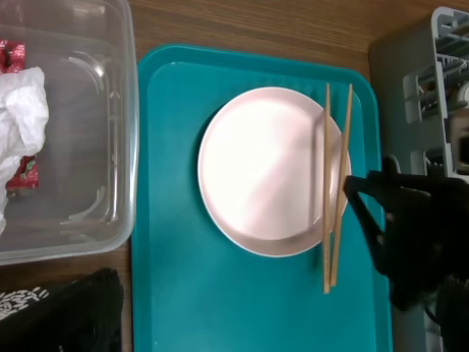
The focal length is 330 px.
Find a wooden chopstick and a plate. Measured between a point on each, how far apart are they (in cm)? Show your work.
Wooden chopstick: at (348, 107), depth ≈ 40.4 cm
Plate: at (260, 153), depth ≈ 37.4 cm
Offset across the image ≈ 12.0 cm
Depth offset = 40.4 - 37.4 = 3.0 cm
Total distance = √(offset across the image² + depth offset²) = √(12.0² + 3.0²) = 12.4 cm
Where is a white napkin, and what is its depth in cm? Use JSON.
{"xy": [0, 111], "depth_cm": 22.7}
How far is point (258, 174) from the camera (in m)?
0.371
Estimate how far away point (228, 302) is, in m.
0.346
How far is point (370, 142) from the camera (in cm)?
44.2
